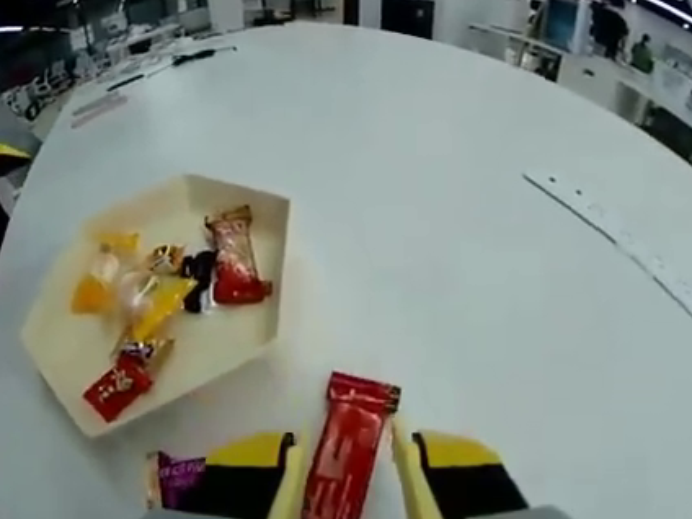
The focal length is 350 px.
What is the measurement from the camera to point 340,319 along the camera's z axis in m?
0.21

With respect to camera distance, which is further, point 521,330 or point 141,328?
point 521,330

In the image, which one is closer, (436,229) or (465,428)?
(465,428)

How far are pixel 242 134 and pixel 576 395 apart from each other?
43.4 cm

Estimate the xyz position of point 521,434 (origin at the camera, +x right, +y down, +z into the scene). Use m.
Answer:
(0.094, 0.093, 0.149)

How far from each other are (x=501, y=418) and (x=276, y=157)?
0.32 metres

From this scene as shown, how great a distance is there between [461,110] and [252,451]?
1.692ft

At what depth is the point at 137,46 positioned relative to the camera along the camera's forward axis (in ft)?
11.62

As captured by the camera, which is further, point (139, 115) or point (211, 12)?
point (211, 12)

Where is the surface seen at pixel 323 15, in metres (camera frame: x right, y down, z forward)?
(-0.420, -4.375, 4.982)

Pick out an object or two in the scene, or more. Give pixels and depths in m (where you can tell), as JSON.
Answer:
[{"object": "red wrapped candy bar", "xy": [348, 456], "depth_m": 0.137}, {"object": "cream hexagonal tray", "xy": [49, 337]}, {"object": "long white strip", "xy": [629, 248], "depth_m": 0.252}]

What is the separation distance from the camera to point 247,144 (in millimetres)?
379

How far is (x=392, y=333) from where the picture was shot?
7.81 inches

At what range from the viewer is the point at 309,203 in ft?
0.95

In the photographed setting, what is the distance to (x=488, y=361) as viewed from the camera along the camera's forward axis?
182 mm

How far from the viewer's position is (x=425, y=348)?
0.19 meters

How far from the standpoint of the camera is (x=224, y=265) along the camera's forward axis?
0.21m

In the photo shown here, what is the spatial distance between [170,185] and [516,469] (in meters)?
0.33
